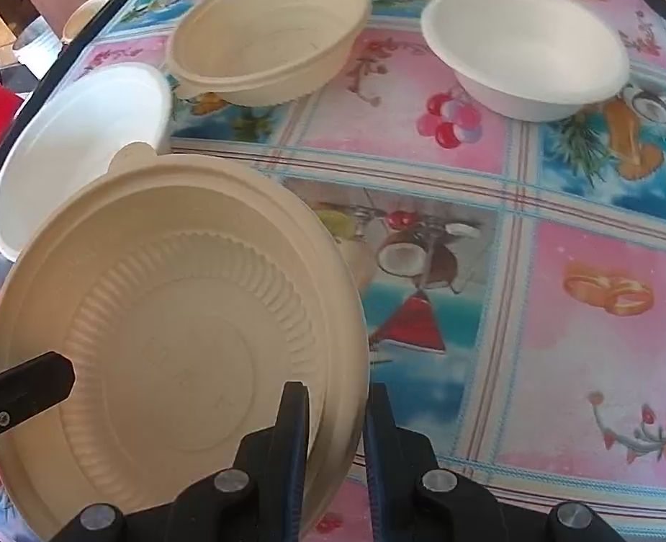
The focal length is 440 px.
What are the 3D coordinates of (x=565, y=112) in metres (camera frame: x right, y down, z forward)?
(0.135, -0.093, 0.220)

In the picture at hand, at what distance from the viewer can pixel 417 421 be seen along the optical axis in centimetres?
18.8

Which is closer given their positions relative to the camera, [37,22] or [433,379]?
[433,379]

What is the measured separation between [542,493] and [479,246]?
124mm

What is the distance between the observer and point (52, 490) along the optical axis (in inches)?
4.87

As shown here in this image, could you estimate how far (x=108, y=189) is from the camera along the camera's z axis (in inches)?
5.69

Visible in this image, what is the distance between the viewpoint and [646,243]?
0.200 m

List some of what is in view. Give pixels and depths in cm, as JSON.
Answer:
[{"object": "held bowl", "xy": [173, 341], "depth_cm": 16.1}, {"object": "large white bowl", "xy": [80, 153], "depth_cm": 28.7}]

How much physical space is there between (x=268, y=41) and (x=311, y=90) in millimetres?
84

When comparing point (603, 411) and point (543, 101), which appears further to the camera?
point (543, 101)

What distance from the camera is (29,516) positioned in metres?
0.109

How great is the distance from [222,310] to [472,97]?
20.5 cm

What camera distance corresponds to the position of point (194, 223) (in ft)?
0.512

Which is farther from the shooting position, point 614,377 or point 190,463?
point 614,377

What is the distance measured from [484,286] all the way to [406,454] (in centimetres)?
13.7

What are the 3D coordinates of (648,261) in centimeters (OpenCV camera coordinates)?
(17.0, -0.6, 19.5)

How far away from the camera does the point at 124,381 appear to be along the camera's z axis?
0.159 metres

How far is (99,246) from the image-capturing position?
0.507ft
